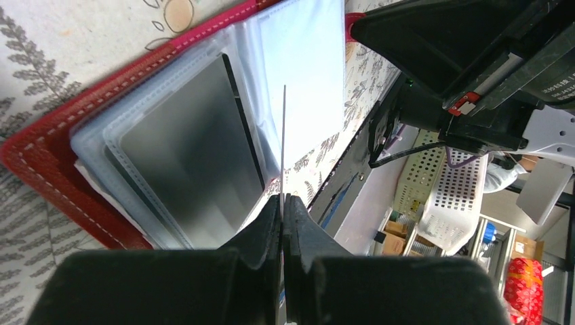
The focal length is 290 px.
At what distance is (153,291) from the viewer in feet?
0.10

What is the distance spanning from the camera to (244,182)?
5.79 inches

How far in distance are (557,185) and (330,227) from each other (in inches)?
34.66

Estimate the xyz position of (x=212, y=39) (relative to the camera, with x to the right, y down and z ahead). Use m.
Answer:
(-0.028, -0.047, 0.108)

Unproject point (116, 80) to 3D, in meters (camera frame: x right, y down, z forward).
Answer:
(-0.051, -0.025, 0.086)

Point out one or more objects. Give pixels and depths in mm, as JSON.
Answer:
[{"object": "thin credit card", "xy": [283, 135], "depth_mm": 155}]

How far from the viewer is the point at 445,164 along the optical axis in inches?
29.96

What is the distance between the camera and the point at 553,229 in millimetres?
3936

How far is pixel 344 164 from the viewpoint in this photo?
31.8cm

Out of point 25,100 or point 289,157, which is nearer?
point 25,100

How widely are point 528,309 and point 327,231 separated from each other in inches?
152.84

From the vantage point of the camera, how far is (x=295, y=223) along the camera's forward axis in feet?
0.33

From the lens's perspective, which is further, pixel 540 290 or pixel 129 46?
pixel 540 290

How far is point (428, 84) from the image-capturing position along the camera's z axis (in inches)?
7.95

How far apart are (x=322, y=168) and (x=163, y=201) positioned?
18.5 cm

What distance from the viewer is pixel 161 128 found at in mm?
93

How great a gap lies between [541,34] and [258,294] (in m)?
0.20

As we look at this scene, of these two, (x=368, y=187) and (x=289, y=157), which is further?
(x=368, y=187)
